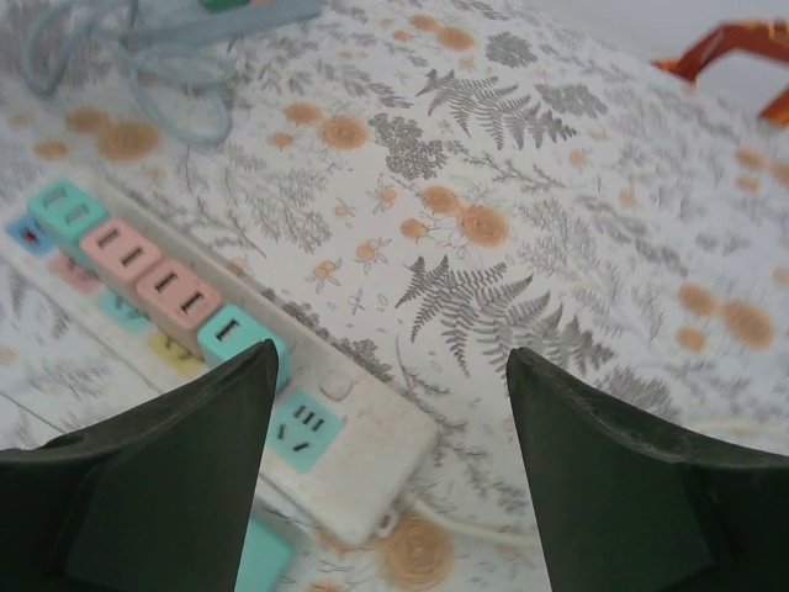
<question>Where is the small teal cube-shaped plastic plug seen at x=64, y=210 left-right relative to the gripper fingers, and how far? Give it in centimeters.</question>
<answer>17.7 cm to the left</answer>
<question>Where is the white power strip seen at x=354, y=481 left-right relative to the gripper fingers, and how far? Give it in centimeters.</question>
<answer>2.0 cm to the left</answer>
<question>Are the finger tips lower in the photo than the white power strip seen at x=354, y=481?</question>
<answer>no</answer>
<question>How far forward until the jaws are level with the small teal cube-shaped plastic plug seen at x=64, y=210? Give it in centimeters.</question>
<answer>11.7 cm</answer>
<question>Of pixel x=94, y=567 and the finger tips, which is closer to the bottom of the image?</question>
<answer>pixel x=94, y=567</answer>
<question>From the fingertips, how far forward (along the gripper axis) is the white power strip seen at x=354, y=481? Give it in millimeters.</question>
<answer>5 mm</answer>
